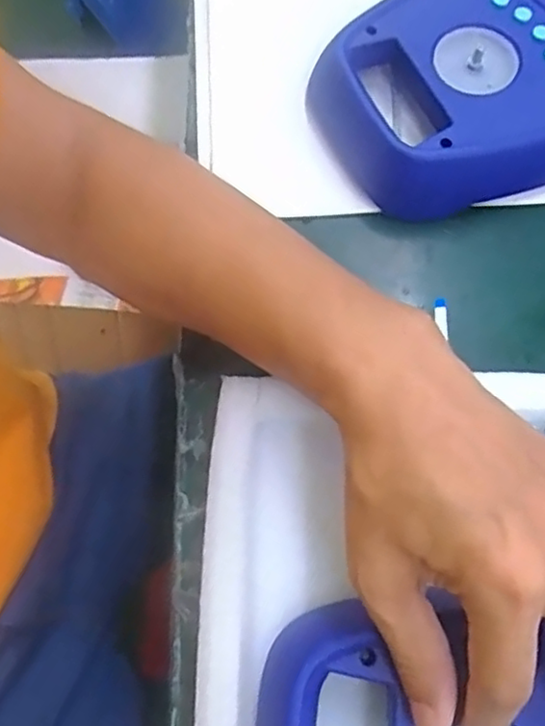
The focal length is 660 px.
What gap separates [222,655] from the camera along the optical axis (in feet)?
0.983

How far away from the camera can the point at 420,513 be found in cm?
24.0

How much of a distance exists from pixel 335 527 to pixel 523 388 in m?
0.122

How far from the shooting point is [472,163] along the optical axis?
1.281ft

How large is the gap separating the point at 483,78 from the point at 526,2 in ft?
0.212

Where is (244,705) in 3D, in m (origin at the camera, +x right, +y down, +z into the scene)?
(-0.012, 0.153, 0.291)

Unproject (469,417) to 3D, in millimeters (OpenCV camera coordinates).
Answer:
(78, 22, 260)

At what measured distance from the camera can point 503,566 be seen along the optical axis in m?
0.223

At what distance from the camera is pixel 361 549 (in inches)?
10.21

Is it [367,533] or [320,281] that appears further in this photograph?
[320,281]

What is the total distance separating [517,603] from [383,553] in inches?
2.07

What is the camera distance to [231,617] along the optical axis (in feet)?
1.009

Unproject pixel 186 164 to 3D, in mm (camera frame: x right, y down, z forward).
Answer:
(-48, -110, 373)

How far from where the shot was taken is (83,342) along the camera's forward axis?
902 mm

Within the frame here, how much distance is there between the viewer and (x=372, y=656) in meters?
0.282

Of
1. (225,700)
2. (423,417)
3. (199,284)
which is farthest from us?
(199,284)

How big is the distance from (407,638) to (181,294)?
7.66 inches

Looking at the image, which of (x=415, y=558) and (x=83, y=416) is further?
(x=83, y=416)

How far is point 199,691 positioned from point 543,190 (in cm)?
35.3

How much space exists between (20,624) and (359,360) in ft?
1.023

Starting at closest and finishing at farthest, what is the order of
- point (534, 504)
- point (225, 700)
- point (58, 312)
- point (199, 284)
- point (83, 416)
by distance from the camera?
1. point (534, 504)
2. point (225, 700)
3. point (199, 284)
4. point (83, 416)
5. point (58, 312)

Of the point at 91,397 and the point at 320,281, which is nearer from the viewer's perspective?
the point at 320,281

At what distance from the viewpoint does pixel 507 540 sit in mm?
226
